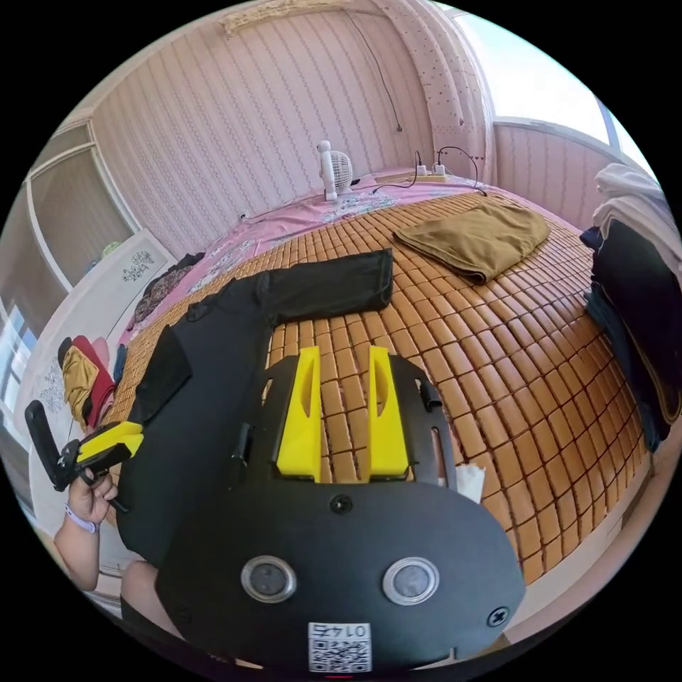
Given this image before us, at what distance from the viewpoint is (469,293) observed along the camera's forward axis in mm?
267

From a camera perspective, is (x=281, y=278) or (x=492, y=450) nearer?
(x=492, y=450)

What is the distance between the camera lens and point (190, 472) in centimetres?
22.1

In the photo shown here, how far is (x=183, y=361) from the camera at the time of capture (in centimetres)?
39.9

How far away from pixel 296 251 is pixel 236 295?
0.743 feet

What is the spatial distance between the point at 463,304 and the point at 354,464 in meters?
0.258

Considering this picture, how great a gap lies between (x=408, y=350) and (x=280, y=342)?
0.204 meters

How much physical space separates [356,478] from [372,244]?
47.9 cm

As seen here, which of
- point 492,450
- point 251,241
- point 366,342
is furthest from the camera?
point 251,241

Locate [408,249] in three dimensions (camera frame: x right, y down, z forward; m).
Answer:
(0.144, -0.218, 0.391)

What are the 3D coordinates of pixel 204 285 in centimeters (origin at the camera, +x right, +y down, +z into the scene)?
(-59.4, -27.1, 71.8)

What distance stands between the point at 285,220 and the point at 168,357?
865mm

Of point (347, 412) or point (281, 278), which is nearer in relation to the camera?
point (347, 412)

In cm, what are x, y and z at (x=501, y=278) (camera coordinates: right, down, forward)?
(27.2, -12.0, 26.5)

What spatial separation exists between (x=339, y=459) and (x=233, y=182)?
212.9 cm

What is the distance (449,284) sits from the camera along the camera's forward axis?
0.295 metres

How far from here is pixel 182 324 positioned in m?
0.521

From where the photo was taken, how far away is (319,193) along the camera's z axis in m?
1.183

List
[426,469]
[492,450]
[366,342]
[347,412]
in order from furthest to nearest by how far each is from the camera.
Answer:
1. [366,342]
2. [347,412]
3. [492,450]
4. [426,469]

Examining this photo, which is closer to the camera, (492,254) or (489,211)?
(492,254)

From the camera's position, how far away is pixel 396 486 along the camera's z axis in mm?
47

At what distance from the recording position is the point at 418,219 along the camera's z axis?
0.479 meters

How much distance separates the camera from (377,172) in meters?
1.299
